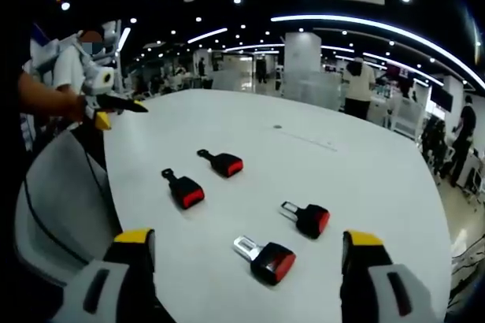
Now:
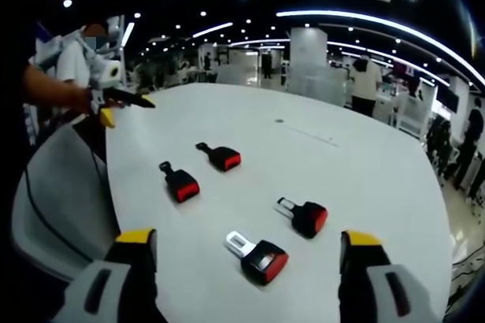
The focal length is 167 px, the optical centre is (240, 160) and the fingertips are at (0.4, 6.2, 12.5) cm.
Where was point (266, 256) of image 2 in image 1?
[275, 257]
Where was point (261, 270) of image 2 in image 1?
[271, 271]
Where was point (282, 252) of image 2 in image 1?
[290, 253]
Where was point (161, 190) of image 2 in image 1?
[165, 197]
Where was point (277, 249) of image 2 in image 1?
[285, 250]
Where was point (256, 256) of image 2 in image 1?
[265, 258]
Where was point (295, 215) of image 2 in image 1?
[299, 218]
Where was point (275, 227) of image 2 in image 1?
[279, 229]
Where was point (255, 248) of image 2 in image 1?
[263, 250]
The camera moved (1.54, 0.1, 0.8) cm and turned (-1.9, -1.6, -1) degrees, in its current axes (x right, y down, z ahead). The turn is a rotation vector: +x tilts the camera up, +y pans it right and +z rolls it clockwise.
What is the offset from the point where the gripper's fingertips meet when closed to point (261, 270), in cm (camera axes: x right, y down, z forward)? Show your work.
Same point in image 1: (271, 271)
Lens distortion: too large to triangulate
Depth by eye ≈ 16.2 cm
Right of the camera ≈ 2.4 cm
Down from the camera ≈ 12.7 cm
From the fingertips = (right, down, depth) − fingertips = (2.4, 12.7, 16.2) − (0.4, 6.2, 12.5) = (2.0, 6.5, 3.7) cm
If I closed now, would that point be between the fingertips? no
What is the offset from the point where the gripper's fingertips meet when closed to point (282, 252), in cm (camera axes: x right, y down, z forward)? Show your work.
Same point in image 1: (290, 253)
Lens distortion: too large to triangulate
Depth by eye ≈ 18.2 cm
Right of the camera ≈ 5.3 cm
Down from the camera ≈ 11.5 cm
From the fingertips = (right, down, depth) − fingertips = (5.3, 11.5, 18.2) − (0.4, 6.2, 12.5) = (4.9, 5.3, 5.7) cm
If I closed now, would that point be between the fingertips? no
